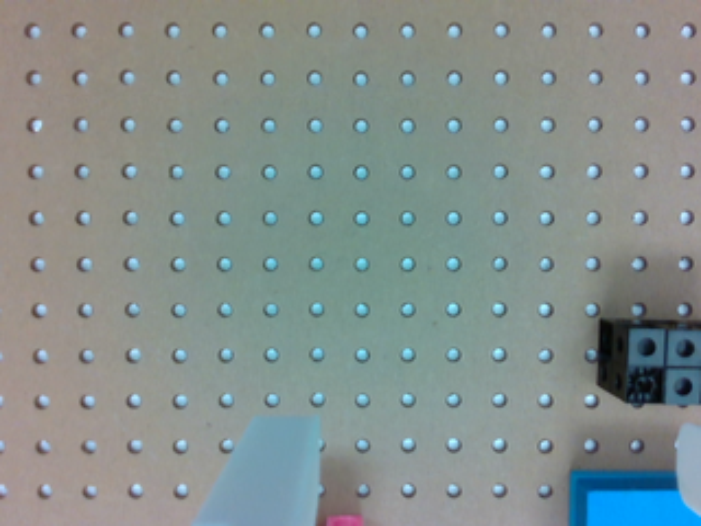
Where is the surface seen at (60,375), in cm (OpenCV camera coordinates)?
(-16.0, 6.3, 37.2)

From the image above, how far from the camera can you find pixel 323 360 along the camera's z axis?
0.372 meters

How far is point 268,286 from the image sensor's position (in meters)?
0.370

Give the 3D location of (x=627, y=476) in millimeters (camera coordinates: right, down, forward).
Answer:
(149, 116, 366)

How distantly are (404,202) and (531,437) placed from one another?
0.148m

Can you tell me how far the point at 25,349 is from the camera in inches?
14.63

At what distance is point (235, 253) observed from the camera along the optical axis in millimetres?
369

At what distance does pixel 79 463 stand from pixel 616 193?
0.330 meters

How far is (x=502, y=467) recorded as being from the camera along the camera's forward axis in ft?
1.231

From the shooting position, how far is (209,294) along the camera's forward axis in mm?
370

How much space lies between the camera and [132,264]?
0.370m

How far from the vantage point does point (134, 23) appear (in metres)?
0.364

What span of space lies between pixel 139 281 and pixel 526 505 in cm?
24.8

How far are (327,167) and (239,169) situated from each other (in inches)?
1.89

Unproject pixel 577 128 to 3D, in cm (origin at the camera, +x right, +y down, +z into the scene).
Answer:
(12.2, -7.2, 36.7)

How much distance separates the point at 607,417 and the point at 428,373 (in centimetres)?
10.2

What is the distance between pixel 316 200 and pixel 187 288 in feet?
0.282

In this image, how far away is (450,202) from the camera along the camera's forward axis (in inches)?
14.51
